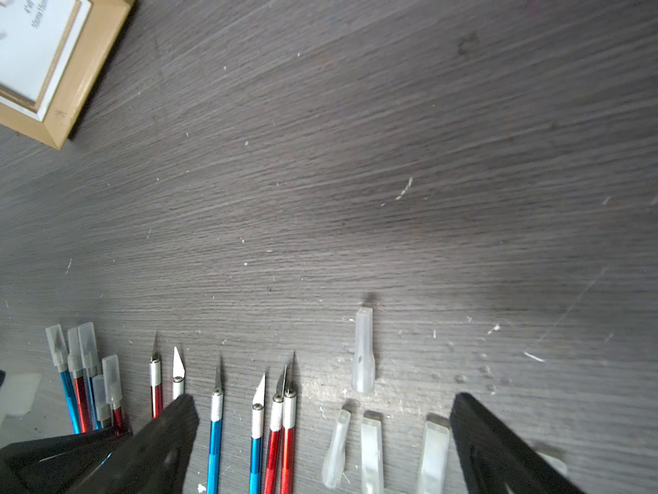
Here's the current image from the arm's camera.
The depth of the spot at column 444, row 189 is 129 mm.
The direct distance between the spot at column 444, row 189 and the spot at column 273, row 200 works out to 99 mm.
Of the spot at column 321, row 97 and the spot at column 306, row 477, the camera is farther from the spot at column 306, row 477.
